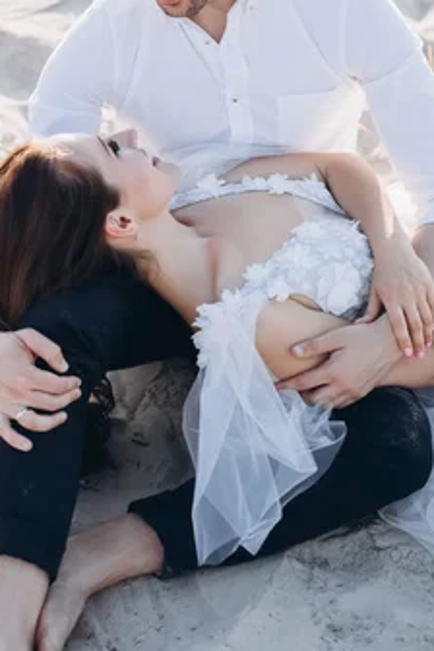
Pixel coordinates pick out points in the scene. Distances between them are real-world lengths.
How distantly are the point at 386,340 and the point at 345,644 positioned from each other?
0.73m

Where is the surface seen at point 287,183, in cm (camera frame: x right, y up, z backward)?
(18, 37, -348)

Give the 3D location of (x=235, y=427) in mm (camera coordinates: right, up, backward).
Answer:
(42, -233, -3122)

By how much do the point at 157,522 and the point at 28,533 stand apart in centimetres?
36

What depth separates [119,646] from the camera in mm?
2947

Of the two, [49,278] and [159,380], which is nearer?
[49,278]

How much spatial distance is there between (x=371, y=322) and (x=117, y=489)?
2.53 feet

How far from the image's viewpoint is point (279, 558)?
3.11 meters

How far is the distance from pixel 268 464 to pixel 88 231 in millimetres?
673

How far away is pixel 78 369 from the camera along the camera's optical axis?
119 inches

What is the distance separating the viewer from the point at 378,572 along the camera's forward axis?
3089 mm

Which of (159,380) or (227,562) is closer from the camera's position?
(227,562)

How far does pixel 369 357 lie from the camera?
3190 millimetres

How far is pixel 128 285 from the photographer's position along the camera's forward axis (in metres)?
3.24

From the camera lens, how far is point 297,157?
11.8ft

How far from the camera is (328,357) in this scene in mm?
3223

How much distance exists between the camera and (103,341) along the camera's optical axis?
10.2 feet

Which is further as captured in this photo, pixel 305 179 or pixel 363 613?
pixel 305 179

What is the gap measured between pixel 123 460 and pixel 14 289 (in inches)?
25.0

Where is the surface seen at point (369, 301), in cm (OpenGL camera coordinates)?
(37, 6, -333)

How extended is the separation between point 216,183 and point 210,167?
13 cm
